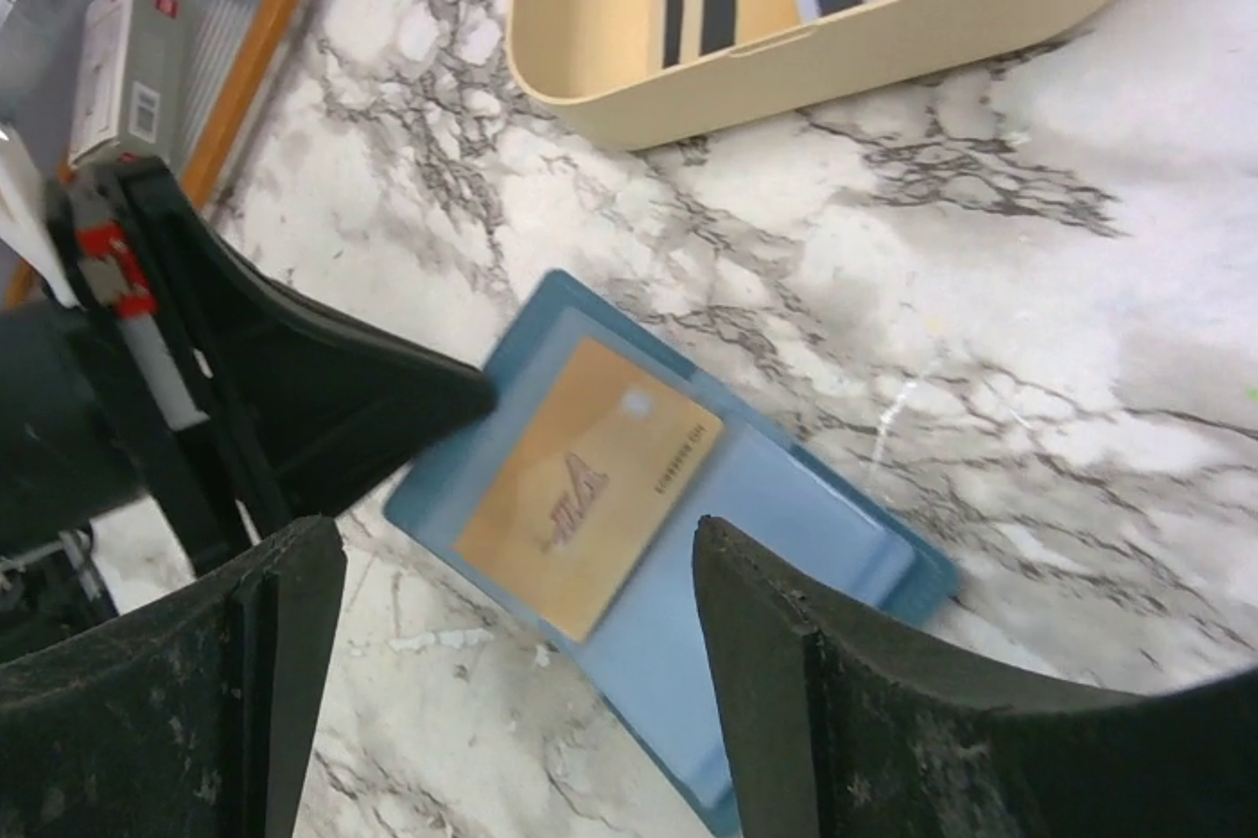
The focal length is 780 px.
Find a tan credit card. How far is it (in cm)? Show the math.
Location: (618, 438)
Edges: (516, 595), (655, 379)
Apparent size = √((655 - 516)² + (595 - 379)²) = 257 px
True size ≈ 8.1 cm
Distance from the camera = focal length · true size / apparent size = 780 · 8.1 / 257 = 24.6 cm
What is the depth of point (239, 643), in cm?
10.0
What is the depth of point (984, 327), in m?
0.21
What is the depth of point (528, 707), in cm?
27.5
